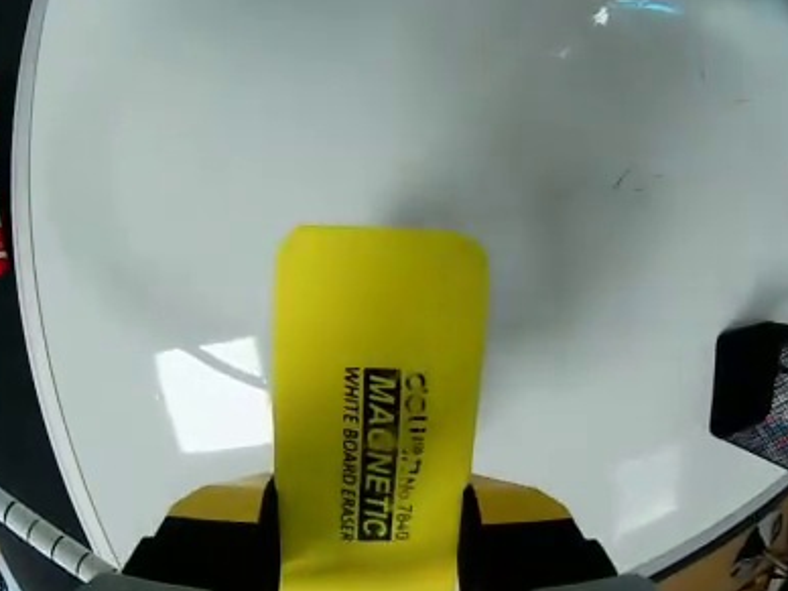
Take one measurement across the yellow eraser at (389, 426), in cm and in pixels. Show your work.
Real span ≈ 4.7 cm
Endpoints: (274, 422), (473, 430)
Apparent span = √((473 − 274)² + (430 − 422)²) = 199 px
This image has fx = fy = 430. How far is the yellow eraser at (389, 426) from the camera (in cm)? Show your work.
Depth = focal length × real span ÷ apparent span = 430 × 4.7 ÷ 199 = 10.2 cm
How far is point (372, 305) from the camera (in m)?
0.095
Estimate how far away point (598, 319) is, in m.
0.201
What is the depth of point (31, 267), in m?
0.190
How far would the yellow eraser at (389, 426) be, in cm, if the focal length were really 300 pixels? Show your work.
Depth = focal length × real span ÷ apparent span = 300 × 4.7 ÷ 199 = 7.1 cm
